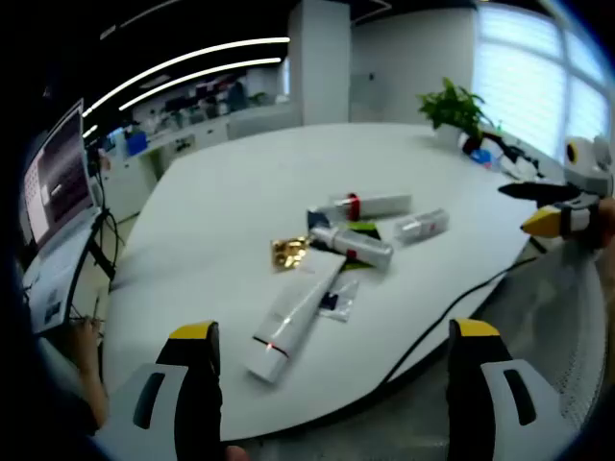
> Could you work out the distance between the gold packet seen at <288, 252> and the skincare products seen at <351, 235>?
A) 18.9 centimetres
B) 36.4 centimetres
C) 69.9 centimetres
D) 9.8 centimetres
D) 9.8 centimetres
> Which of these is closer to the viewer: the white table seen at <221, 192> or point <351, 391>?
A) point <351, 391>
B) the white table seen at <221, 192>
A) point <351, 391>
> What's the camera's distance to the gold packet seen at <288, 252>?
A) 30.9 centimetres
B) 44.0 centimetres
A) 30.9 centimetres
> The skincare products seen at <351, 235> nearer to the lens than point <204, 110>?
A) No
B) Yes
B) Yes
